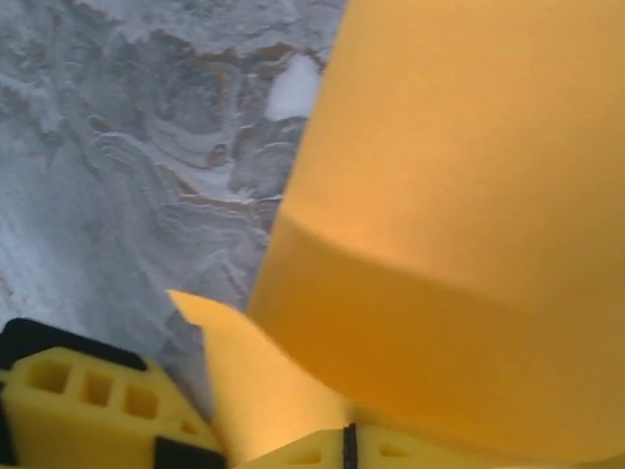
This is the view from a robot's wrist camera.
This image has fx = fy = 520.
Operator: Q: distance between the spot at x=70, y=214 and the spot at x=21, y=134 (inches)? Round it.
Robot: Around 2 in.
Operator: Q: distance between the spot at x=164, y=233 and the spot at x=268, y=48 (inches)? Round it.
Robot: Around 3 in.
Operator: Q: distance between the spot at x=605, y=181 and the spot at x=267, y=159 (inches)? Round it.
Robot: Around 3 in.
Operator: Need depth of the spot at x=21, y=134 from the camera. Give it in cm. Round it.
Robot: The spot at x=21, y=134 sits about 23 cm away.
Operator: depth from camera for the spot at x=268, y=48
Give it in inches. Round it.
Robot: About 6 in.
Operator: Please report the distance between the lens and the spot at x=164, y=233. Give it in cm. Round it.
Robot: Roughly 17 cm.
